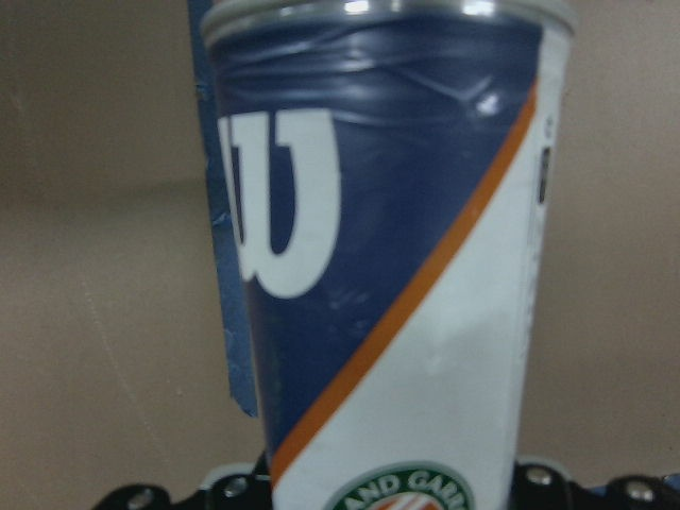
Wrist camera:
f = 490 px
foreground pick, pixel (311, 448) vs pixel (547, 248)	pixel (311, 448)
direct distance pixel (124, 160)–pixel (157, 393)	9.3cm
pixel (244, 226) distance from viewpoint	11.4cm
